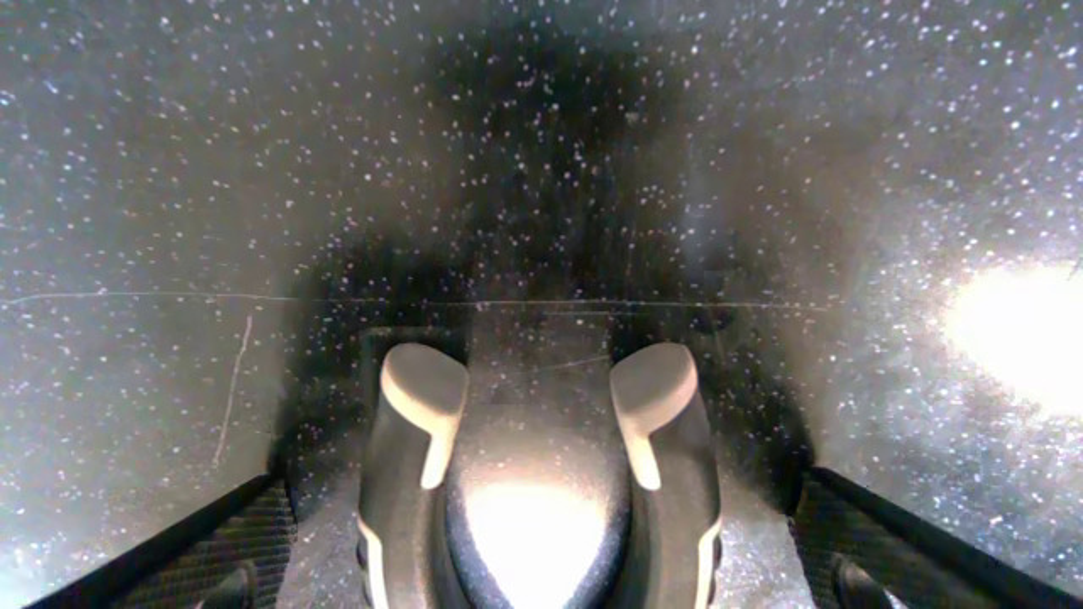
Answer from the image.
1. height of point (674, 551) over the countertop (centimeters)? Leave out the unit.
1.6
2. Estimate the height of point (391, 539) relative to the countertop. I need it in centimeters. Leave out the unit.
1.5
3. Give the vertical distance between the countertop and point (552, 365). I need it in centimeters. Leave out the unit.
0.0
